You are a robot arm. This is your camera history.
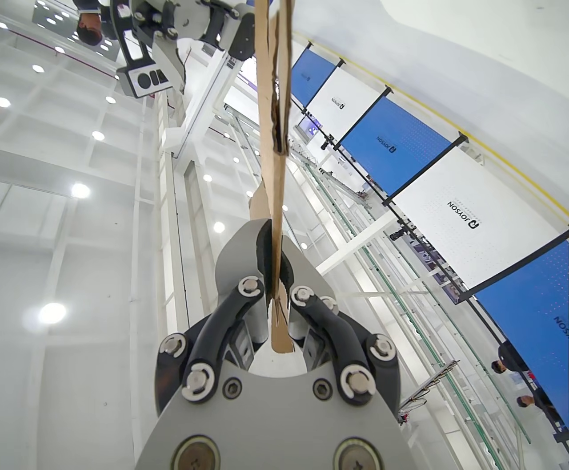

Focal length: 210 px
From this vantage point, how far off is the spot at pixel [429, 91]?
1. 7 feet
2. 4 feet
1.
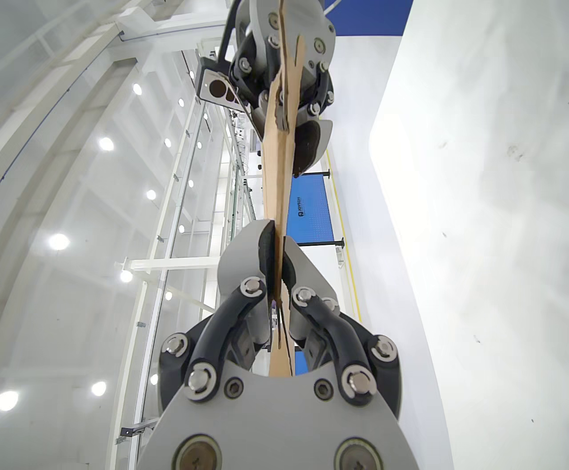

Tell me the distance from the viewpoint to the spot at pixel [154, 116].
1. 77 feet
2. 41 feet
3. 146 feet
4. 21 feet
4.
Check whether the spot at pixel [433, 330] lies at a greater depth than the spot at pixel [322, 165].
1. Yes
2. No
2.
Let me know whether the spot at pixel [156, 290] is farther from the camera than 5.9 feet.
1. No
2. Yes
2.
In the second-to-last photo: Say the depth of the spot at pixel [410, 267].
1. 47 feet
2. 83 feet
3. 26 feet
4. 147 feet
3.
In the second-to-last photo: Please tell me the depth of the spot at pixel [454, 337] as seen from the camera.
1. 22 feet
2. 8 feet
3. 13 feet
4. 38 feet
1.
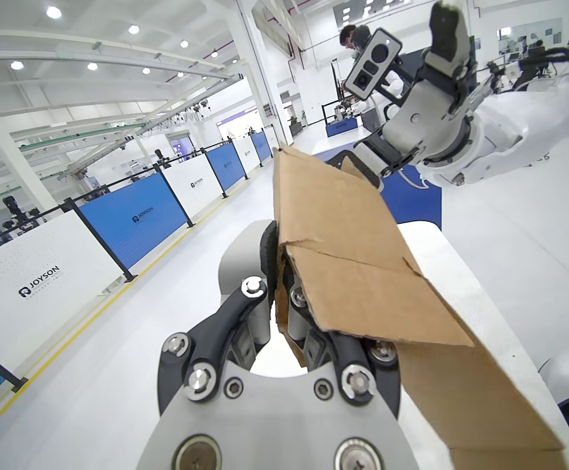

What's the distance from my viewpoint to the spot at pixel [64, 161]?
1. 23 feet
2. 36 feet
1.
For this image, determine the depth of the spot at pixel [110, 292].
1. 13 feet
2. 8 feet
2.
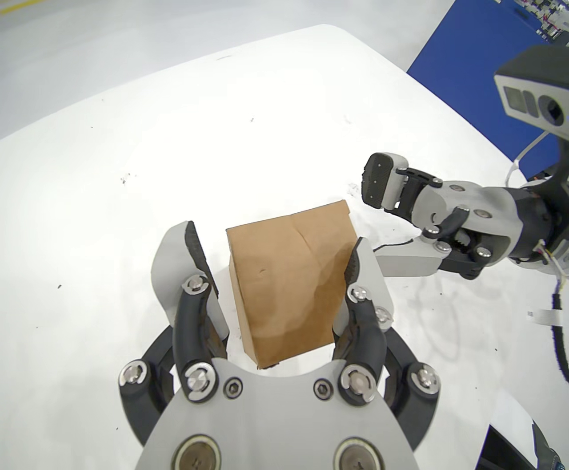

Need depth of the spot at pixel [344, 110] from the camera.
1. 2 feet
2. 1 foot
2.
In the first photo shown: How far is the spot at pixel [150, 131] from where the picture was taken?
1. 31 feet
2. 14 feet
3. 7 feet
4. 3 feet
1.
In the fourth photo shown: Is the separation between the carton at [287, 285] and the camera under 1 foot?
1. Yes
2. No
1.
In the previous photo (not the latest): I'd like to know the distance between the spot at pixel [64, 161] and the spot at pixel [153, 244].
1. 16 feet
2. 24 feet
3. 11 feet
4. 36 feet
2.
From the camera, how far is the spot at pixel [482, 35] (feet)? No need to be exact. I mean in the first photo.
3 feet.
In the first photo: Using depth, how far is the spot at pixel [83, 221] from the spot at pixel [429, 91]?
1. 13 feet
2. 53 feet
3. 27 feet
3.
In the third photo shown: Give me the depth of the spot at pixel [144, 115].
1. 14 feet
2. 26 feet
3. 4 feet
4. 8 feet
2.
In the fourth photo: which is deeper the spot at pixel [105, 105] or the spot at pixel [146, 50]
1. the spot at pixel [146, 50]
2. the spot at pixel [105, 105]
1.
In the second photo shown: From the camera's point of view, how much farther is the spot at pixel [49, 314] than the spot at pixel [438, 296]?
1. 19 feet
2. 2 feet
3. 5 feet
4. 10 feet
4.
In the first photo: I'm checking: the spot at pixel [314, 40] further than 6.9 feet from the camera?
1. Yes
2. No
1.
